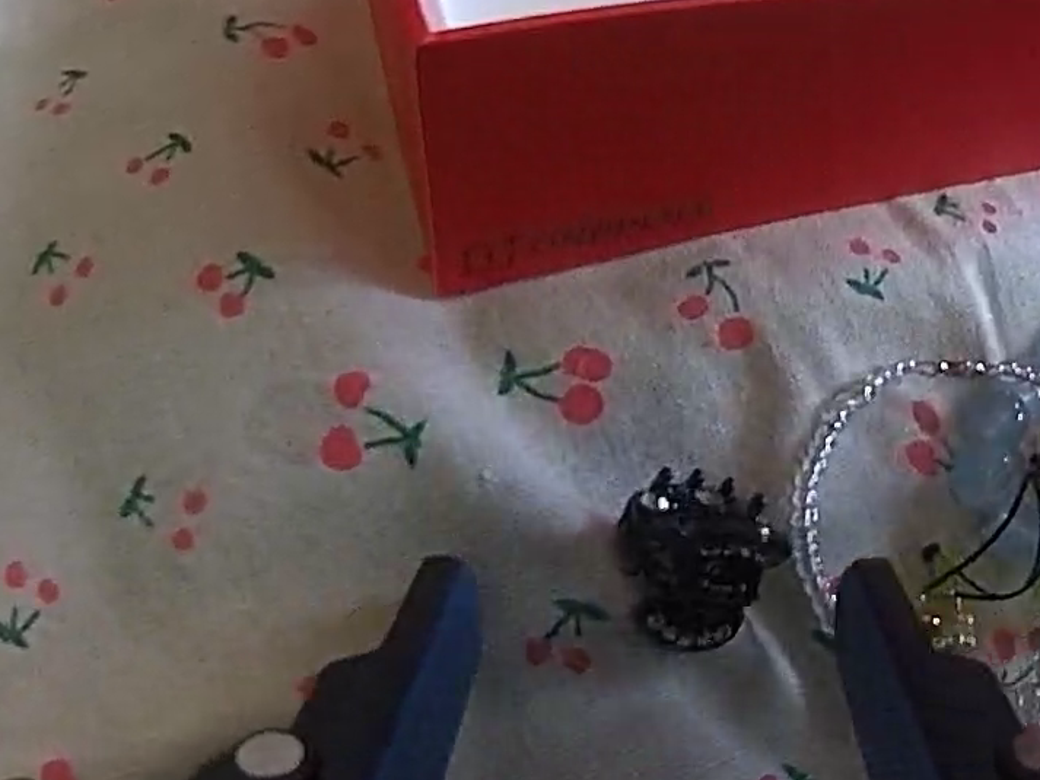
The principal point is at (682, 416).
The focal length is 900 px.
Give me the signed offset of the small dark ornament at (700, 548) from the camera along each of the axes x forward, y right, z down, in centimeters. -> (12.5, 0.7, 2.7)
